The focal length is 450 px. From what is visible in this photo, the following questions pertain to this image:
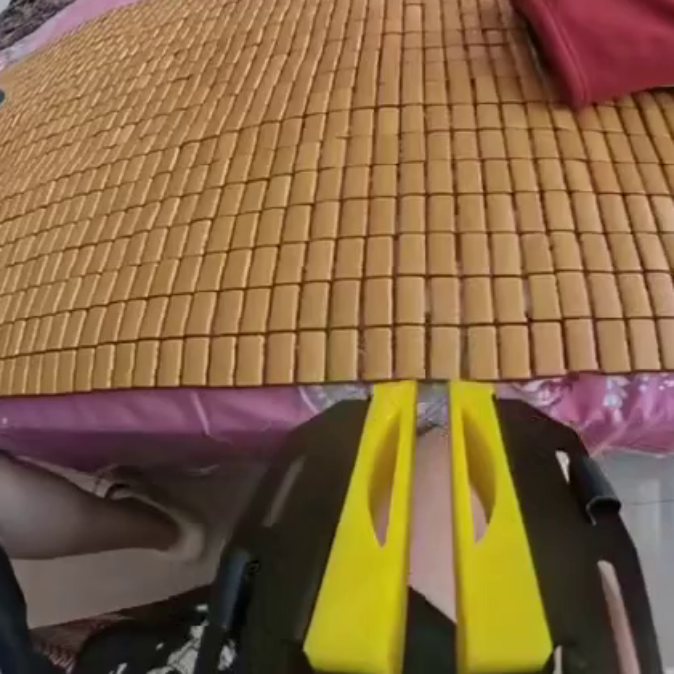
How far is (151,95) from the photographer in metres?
0.548

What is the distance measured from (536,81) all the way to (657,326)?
277 millimetres

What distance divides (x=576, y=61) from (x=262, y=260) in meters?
0.344

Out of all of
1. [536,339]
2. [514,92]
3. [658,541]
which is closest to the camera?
[536,339]

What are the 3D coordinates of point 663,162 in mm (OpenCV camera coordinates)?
(277, -164, 312)

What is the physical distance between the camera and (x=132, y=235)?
420 millimetres

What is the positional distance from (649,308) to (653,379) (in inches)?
2.02

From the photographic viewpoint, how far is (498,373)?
0.281 meters

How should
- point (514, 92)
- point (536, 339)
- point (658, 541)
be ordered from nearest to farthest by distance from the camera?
point (536, 339) → point (514, 92) → point (658, 541)

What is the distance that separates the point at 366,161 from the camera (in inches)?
14.98

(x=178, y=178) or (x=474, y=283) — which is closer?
(x=474, y=283)

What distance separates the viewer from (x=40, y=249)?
0.457 m

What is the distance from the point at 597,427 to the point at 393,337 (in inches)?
6.65

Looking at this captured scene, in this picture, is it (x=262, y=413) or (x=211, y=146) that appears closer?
(x=262, y=413)

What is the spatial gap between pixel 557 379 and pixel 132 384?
319 mm

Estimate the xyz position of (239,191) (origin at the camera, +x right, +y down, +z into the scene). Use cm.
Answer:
(-9.1, -13.1, 40.2)

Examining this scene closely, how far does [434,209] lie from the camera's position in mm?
343

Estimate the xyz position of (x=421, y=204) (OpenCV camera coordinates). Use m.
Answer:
(0.064, -0.106, 0.348)

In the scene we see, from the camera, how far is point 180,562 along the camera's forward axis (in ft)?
2.849

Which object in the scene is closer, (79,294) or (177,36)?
(79,294)

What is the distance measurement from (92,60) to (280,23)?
375 mm

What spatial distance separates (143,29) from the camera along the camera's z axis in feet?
2.188

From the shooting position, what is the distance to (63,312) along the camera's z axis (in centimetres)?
40.0
